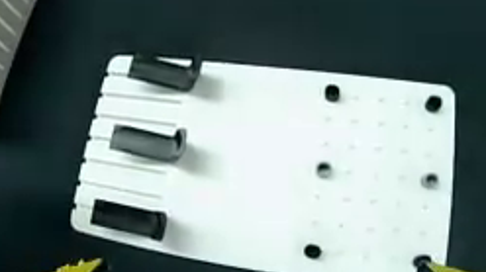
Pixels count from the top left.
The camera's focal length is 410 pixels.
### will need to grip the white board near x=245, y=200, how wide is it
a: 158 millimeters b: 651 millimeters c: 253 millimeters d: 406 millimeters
a

